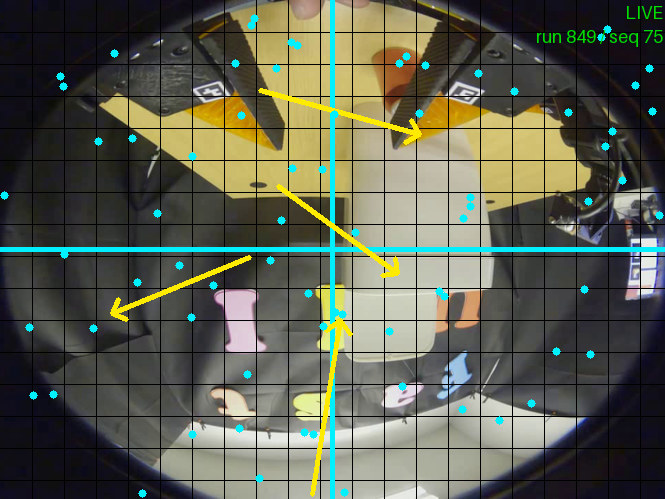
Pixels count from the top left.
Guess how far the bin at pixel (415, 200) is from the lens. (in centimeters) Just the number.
23.1
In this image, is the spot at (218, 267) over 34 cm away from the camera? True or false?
True
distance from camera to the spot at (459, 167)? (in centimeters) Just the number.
23.3
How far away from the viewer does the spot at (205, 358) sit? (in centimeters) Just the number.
67.5
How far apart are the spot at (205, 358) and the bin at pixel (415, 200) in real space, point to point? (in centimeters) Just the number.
93.9
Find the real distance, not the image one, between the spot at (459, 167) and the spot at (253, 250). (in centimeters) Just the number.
69.9
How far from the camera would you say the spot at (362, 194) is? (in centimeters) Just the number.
24.6
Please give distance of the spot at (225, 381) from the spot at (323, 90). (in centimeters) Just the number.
110.6
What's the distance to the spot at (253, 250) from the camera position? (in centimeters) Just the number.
75.2
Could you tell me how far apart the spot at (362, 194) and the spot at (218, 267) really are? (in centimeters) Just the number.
66.9
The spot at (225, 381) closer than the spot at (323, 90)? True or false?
False
